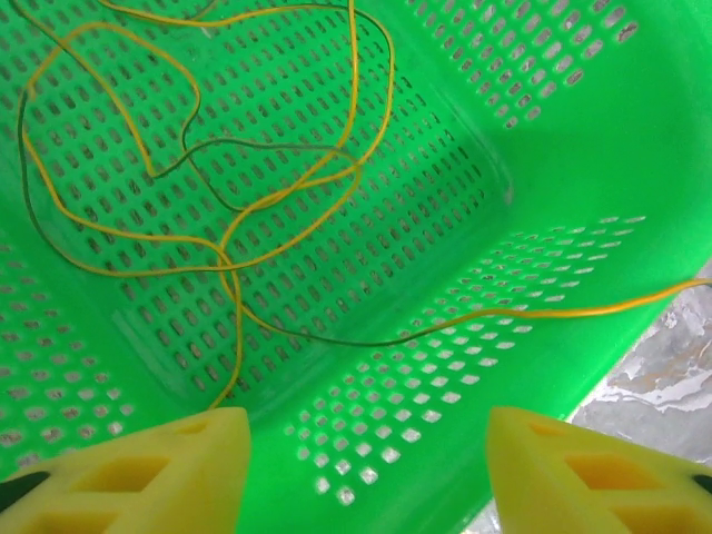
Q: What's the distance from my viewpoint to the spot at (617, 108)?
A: About 166 millimeters
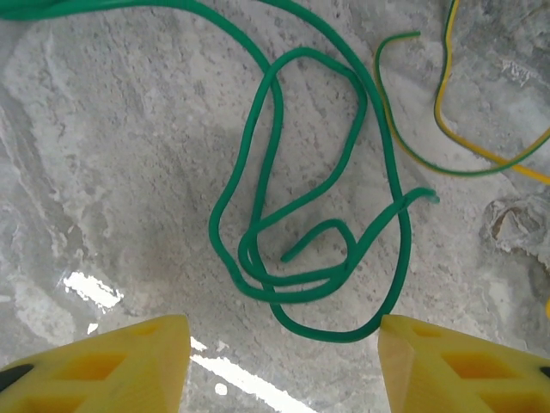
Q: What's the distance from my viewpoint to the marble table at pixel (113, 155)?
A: About 101 millimeters
